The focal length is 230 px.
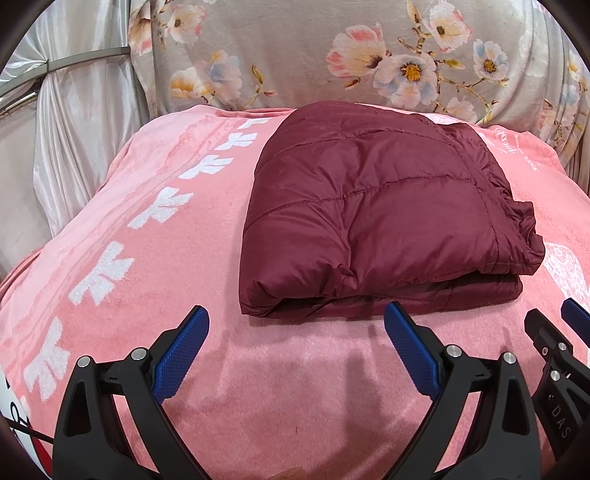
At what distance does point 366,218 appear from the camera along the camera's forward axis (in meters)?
0.13

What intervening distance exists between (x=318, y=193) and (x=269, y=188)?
3.5 cm

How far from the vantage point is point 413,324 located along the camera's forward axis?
83 mm

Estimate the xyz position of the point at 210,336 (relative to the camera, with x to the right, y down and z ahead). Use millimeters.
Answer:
(-62, 72, 148)

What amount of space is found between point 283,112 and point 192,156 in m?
0.33

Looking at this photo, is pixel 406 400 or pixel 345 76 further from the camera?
pixel 345 76

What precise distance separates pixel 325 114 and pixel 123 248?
11.61 inches

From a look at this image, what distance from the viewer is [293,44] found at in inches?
18.44

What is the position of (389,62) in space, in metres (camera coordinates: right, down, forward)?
(0.278, -0.519, 0.473)

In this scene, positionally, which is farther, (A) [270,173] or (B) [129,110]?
(B) [129,110]

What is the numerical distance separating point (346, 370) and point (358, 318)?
40 mm

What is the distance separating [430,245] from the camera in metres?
0.11

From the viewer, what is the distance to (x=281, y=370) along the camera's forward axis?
0.413 ft

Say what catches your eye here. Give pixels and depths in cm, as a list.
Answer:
- fuzzy pink blanket (288, 388): 11.6 cm

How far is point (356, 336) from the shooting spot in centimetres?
13.8

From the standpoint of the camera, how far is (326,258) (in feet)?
0.40

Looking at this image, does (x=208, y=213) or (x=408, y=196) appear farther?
(x=208, y=213)

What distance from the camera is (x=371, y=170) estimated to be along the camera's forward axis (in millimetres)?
143
